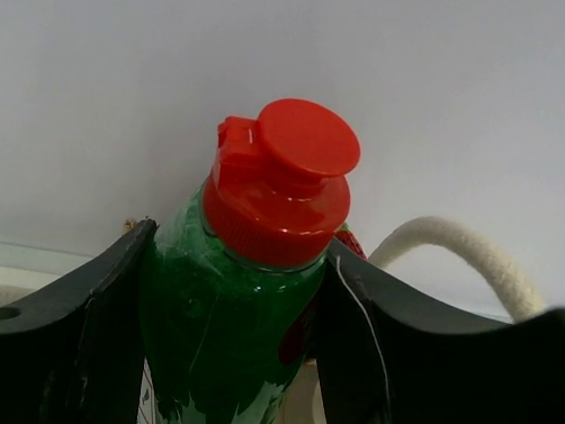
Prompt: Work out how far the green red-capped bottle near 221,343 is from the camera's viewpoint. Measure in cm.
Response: ~9.7 cm

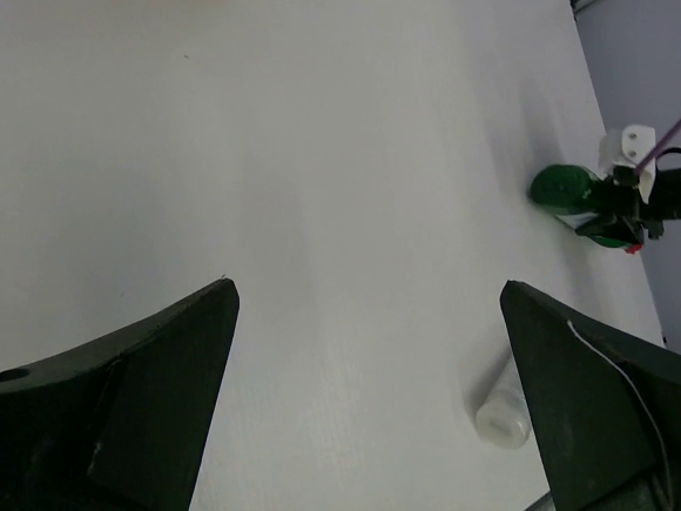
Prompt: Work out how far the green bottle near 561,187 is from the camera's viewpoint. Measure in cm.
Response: ~53.4 cm

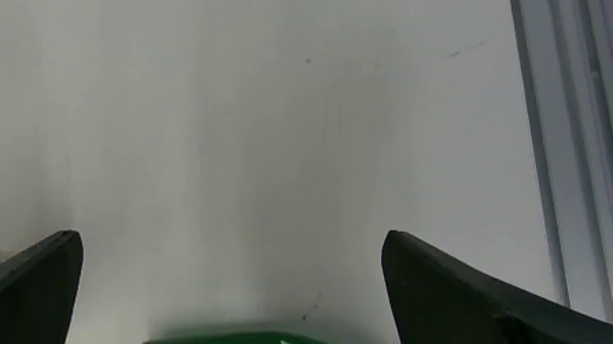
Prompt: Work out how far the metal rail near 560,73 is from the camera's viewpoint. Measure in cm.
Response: ~41.3 cm

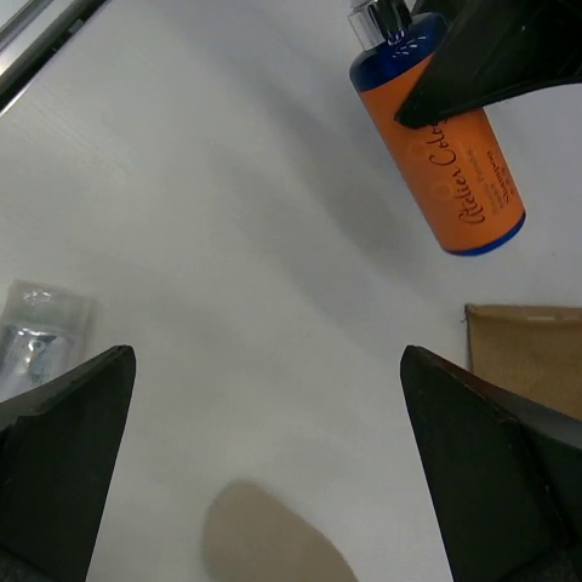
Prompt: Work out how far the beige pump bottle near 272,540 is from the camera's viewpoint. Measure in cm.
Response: ~38.9 cm

